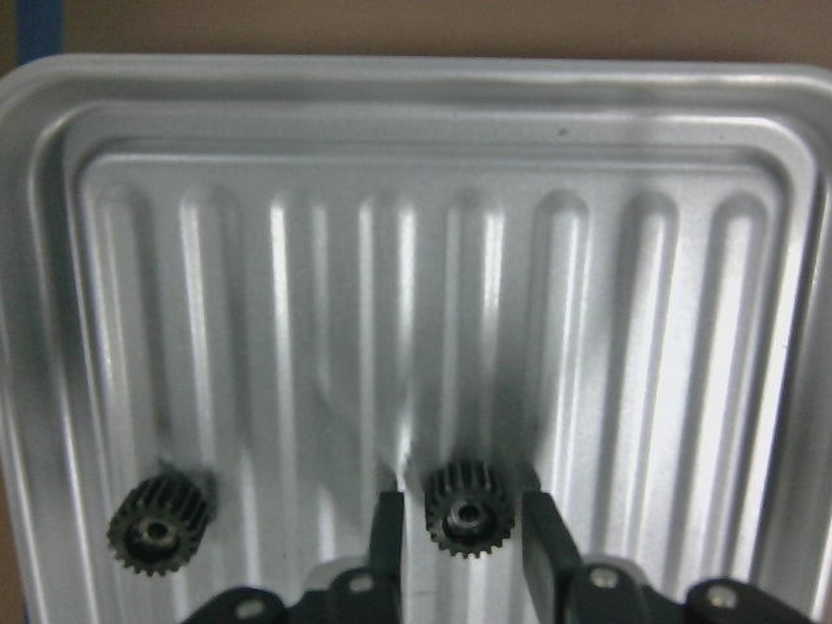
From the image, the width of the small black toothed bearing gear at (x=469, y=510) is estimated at 0.8 inches.
